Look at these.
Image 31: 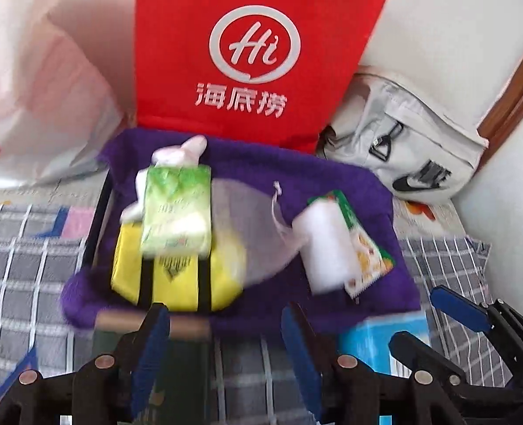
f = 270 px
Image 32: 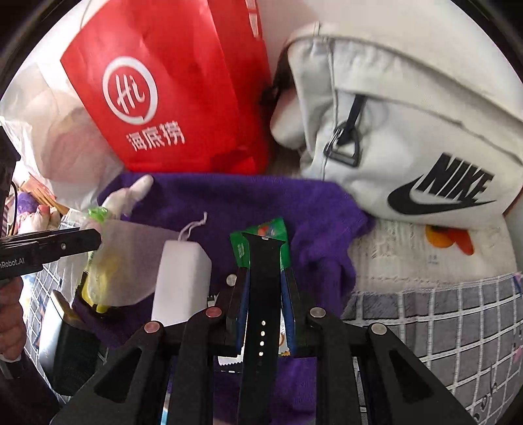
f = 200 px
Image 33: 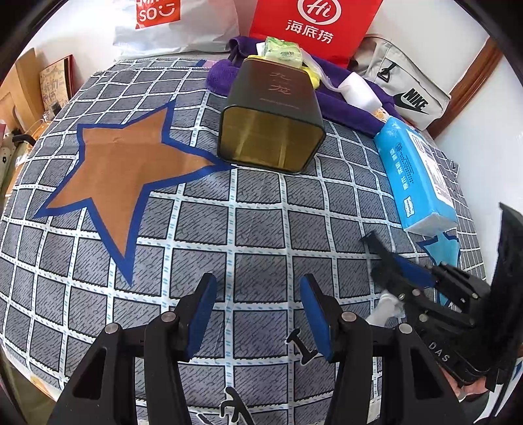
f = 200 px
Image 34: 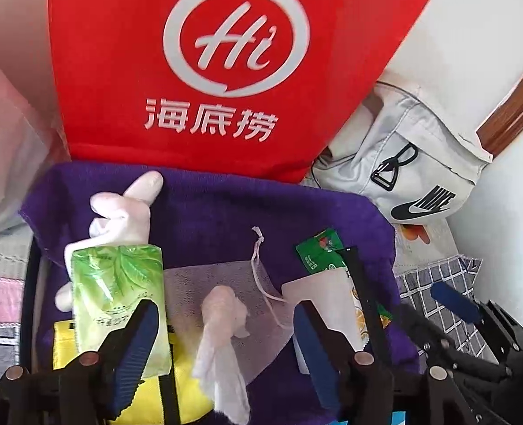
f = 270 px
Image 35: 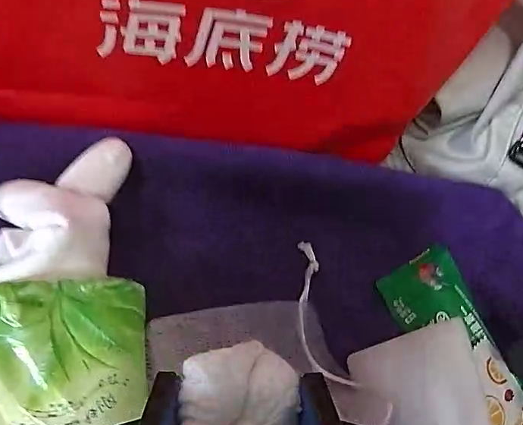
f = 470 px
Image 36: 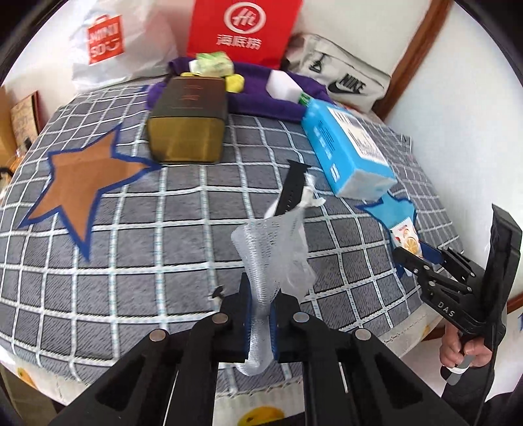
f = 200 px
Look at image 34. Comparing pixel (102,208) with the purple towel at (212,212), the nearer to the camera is pixel (102,208).
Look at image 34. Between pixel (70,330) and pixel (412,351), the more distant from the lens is pixel (412,351).
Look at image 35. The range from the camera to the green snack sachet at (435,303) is 10in.
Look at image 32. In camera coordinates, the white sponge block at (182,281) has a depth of 5in.
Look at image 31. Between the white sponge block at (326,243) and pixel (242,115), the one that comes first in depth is the white sponge block at (326,243).
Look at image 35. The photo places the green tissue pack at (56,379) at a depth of 4in.
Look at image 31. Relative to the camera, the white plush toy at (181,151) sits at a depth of 10in.
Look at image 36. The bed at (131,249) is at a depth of 6in.
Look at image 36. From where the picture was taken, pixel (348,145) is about 8in away.
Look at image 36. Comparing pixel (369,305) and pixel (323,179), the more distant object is pixel (323,179).
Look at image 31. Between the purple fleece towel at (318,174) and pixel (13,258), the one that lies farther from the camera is the purple fleece towel at (318,174).
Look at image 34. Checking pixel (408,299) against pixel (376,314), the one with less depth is pixel (376,314).
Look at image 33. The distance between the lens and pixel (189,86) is 8in.
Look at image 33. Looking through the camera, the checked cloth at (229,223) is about 6in away.
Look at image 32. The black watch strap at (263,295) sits 4in from the camera.
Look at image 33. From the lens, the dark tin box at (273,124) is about 5in away.
